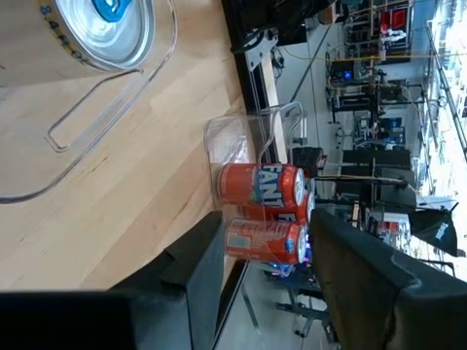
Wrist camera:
With respect to the gripper tips, the lateral displacement of the silver can at (2, 43) is 10.1 cm left.
The approach-axis offset between the TCP and the silver can at (2, 43) is 3.8 cm.
The red cylindrical soda can at (296, 214) lies roughly 38.1 cm from the fingertips.
To aim directly at the silver can at (2, 43), the end effector must shift, in its own camera frame, up.
